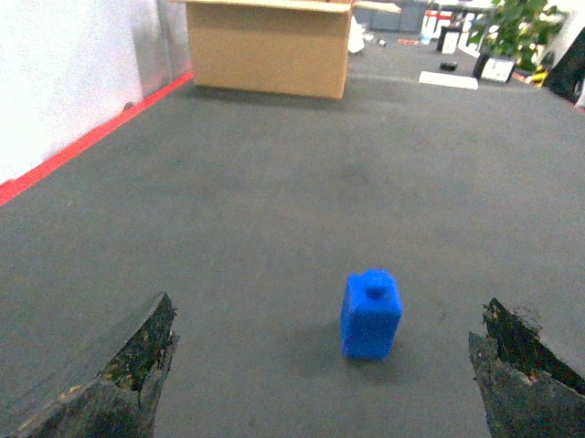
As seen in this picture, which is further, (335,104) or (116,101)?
(335,104)

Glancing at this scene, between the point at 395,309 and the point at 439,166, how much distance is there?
51.7 centimetres

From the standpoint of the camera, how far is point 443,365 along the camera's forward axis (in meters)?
0.364

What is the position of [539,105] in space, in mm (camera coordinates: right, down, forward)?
(790, -408, 1208)

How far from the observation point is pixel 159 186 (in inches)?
24.58

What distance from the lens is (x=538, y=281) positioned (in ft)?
1.564

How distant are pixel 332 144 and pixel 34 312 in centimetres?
62.1

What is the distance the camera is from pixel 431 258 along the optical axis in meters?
0.501

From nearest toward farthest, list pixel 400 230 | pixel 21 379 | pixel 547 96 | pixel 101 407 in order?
pixel 101 407 < pixel 21 379 < pixel 400 230 < pixel 547 96

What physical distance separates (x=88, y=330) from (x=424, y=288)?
0.377 metres

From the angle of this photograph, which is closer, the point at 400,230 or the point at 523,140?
the point at 400,230

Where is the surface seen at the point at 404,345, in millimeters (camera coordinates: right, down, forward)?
(108, 121, 381)

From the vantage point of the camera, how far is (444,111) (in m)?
1.085

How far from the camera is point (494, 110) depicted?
1.125m

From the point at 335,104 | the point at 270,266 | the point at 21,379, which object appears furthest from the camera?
the point at 335,104

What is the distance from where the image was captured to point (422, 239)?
1.761 ft

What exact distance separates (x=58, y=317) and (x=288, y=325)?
24.2cm

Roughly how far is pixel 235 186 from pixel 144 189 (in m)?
0.148

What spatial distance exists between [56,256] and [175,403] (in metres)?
0.270

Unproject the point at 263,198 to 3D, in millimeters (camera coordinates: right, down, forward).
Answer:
(-60, -50, 607)

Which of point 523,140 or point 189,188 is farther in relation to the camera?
point 523,140

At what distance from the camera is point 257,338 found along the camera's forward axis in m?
0.381

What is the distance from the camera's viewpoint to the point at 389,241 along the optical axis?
529mm
